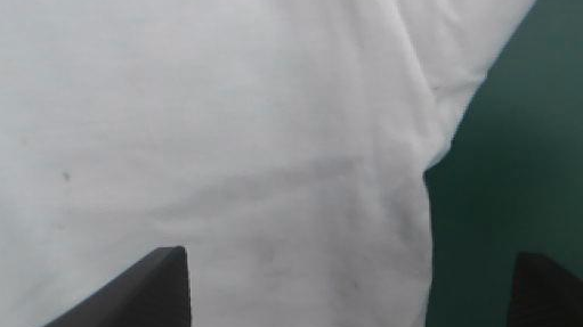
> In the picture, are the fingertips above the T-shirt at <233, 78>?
no
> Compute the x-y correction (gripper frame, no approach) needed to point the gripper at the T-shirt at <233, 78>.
left: 3.2 centimeters, then up: 3.5 centimeters
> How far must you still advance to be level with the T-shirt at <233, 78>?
approx. 4.8 centimeters
